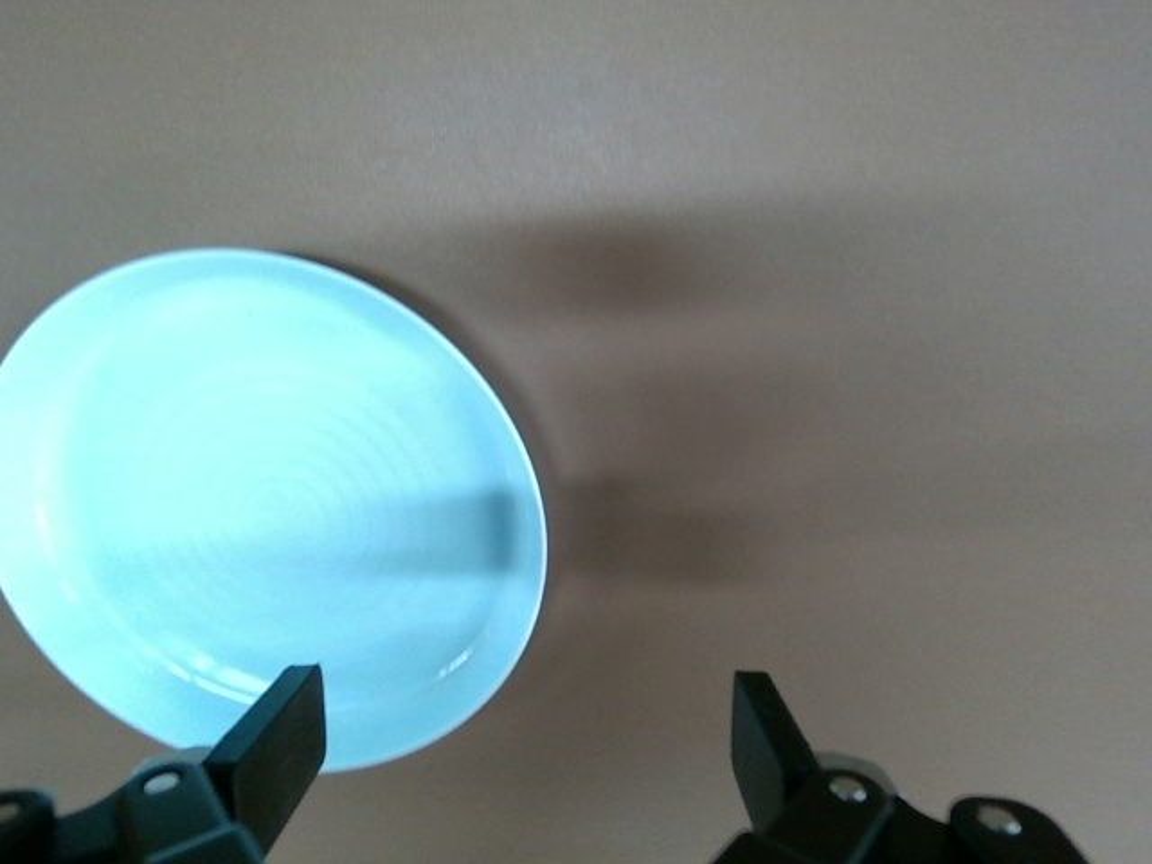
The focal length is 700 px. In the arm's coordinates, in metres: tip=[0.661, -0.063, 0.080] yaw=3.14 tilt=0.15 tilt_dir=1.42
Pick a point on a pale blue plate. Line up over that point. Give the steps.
Pale blue plate: pixel (270, 521)
Spot straight below the gripper: (551, 554)
Error right in the image ≈ -0.098 m
Error up in the image ≈ 0.010 m
Image right, in the arm's axes = (cos(yaw), sin(yaw)) = (cos(3.14), sin(3.14)) = (-1.000, 0.002)
Image up, in the arm's axes = (-sin(yaw), cos(yaw)) = (-0.002, -1.000)
Move = error right × image right + error up × image up = -0.098 × (-1.000, 0.002) + 0.010 × (-0.002, -1.000) = (0.098, -0.010) m
Goal = tip + move = (0.661, -0.063) + (0.098, -0.010) = (0.759, -0.073) m
Distance to move = √(0.098² + (-0.010)²) = 0.099 m
Already lined up (within 0.02 m)? 0.099 ≥ 0.02, so no
